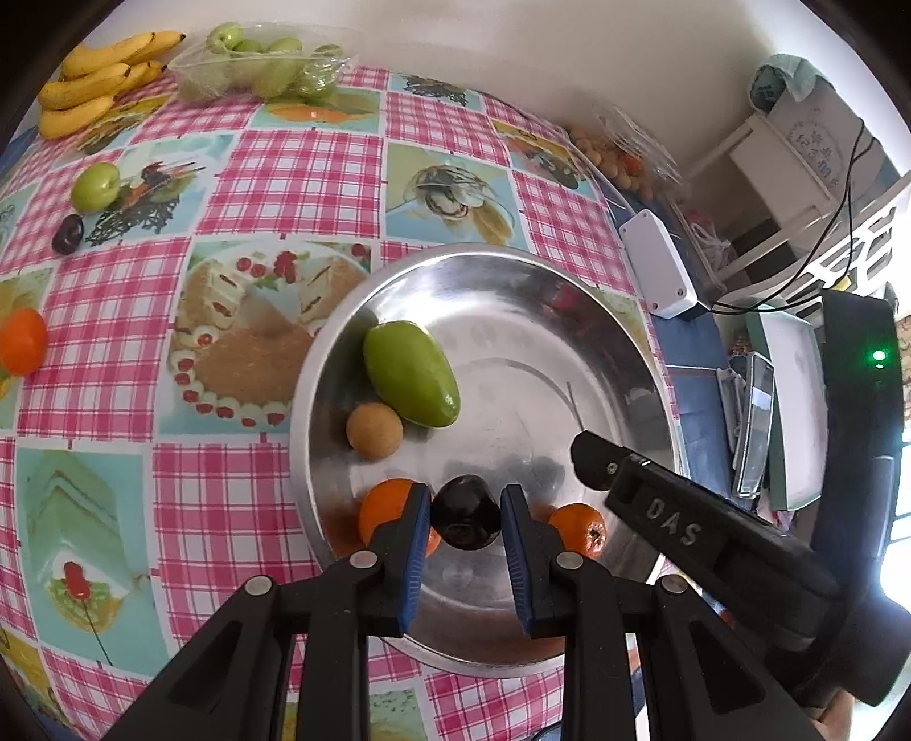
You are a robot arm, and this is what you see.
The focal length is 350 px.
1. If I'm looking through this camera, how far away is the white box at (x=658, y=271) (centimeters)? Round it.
30 centimeters.
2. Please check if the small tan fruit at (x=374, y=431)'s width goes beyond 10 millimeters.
Yep.
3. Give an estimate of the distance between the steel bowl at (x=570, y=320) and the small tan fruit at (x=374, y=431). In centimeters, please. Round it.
15 centimeters.
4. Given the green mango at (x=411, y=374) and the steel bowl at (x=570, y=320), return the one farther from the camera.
The steel bowl.
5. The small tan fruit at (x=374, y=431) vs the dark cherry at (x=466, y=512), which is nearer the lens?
The dark cherry.
